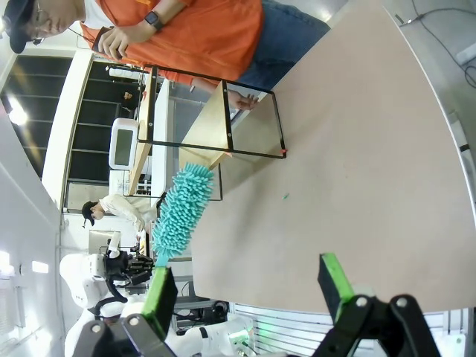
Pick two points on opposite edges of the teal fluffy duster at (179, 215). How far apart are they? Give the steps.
Real size: about 10.4 cm
Endpoints: (161, 207), (196, 223)
Size in pixels = sqrt((196 - 161)^2 + (223 - 207)^2) = 38 px
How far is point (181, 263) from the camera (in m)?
3.303
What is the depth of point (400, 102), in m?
0.375
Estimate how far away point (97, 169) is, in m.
5.921
